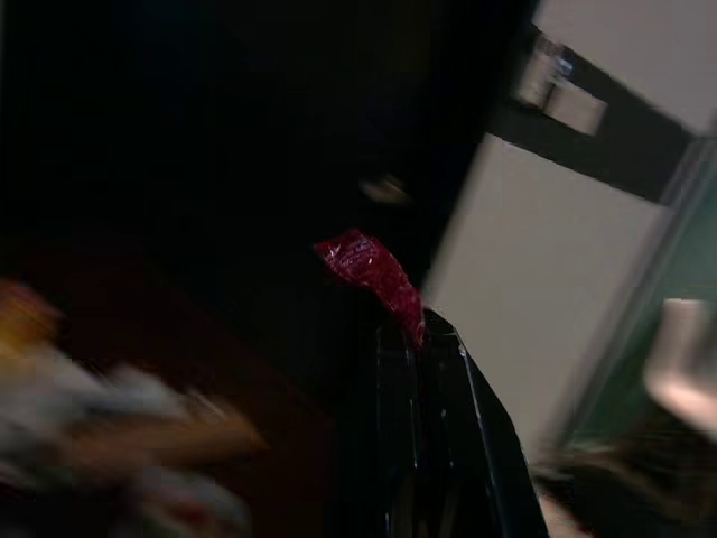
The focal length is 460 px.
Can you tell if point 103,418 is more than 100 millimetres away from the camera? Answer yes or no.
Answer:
yes
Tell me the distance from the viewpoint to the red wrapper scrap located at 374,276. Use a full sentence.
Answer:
The z-distance from the camera to the red wrapper scrap located at 374,276 is 99 millimetres.
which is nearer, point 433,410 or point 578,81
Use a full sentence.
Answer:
Of point 433,410 and point 578,81, the camera is closer to point 433,410.
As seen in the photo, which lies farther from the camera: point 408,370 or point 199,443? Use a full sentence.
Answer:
Of the two, point 408,370 and point 199,443, the farther is point 199,443.
